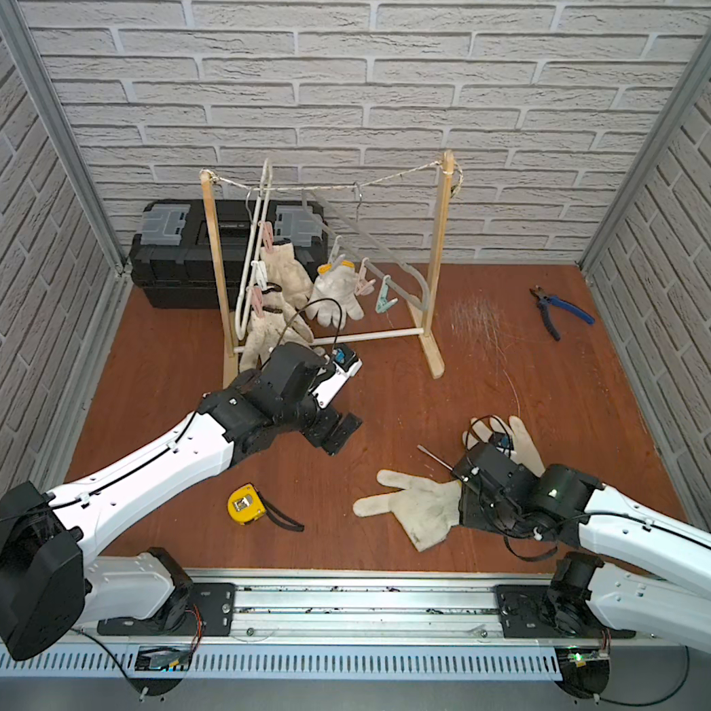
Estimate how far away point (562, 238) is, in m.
1.217
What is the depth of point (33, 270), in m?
0.916
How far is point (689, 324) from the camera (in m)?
0.919
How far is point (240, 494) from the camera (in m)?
0.854
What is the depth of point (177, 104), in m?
0.961
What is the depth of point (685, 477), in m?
0.933
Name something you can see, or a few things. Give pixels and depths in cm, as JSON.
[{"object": "black plastic toolbox", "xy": [170, 262], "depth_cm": 100.5}, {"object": "yellow tape measure", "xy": [246, 503], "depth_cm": 83.3}, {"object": "blue handled pliers", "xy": [545, 301], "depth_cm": 114.7}]
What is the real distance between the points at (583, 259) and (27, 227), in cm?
124.2
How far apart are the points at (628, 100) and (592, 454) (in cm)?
68.0
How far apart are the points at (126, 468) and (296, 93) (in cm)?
74.7
